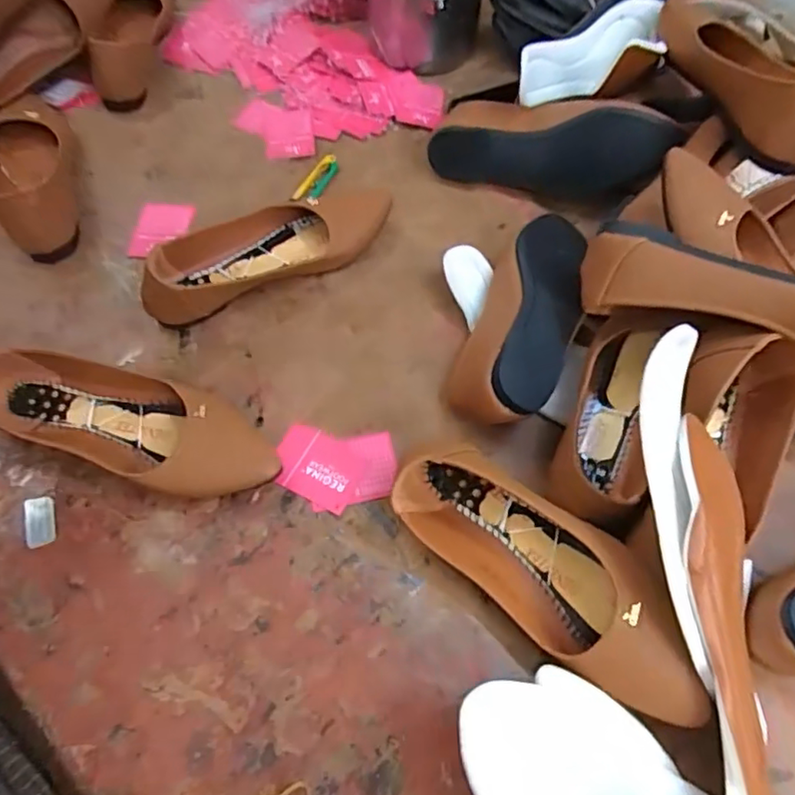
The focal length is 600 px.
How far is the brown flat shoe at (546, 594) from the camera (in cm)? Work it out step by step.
Opposite edges: (390, 493), (711, 706)
Physical size across the view ≈ 26.5 cm
Size in pixels = √((711 − 390)² + (706 − 493)²) = 385 px
Distance = focal length × physical size / size in pixels = 600 × 26.5 / 385 = 41.3 cm
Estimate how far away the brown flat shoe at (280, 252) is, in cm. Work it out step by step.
Opposite edges: (140, 298), (392, 202)
Physical size across the view ≈ 25.2 cm
Size in pixels = √((392 − 140)² + (298 − 202)²) = 270 px
Distance = focal length × physical size / size in pixels = 600 × 25.2 / 270 = 56.0 cm
